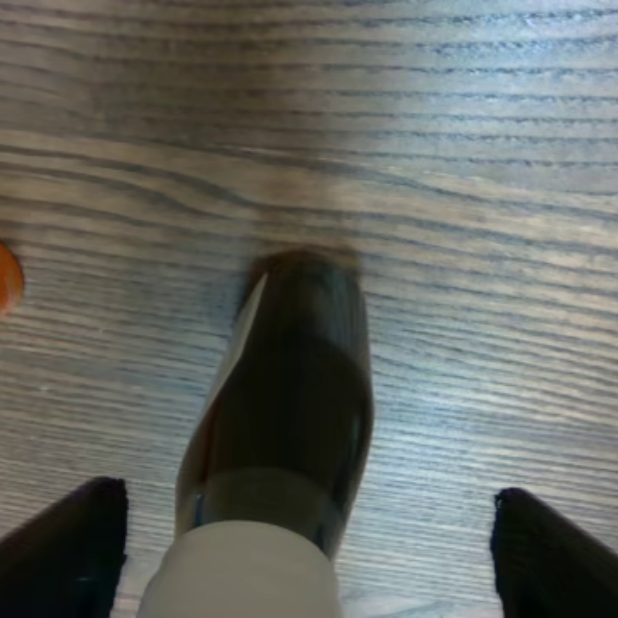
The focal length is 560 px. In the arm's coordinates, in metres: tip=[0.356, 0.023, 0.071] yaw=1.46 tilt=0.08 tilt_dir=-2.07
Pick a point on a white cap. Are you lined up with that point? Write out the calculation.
White cap: pixel (246, 569)
Going straight down, the gripper lands at: (323, 314)
Error right in the image: about -0.005 m
Error up in the image: about 0.010 m (measured in the arm's xy plane; from this camera angle, the point appears below the landing spot)
Image right, in the arm's axes = (cos(yaw), sin(yaw)) = (cos(1.46), sin(1.46)) = (0.111, 0.994)
Image up, in the arm's axes = (-sin(yaw), cos(yaw)) = (-0.994, 0.111)
Move = error right * image right + error up * image up = -0.005 * (0.111, 0.994) + 0.010 * (-0.994, 0.111) = (-0.010, -0.004) m
New position = tip + move = (0.356, 0.023) + (-0.010, -0.004) = (0.346, 0.019) m
Length of the move = sqrt((-0.010)^2 + (-0.004)^2) = 0.011 m
Lined up (within 0.02 m)? 0.011 < 0.02, so yes
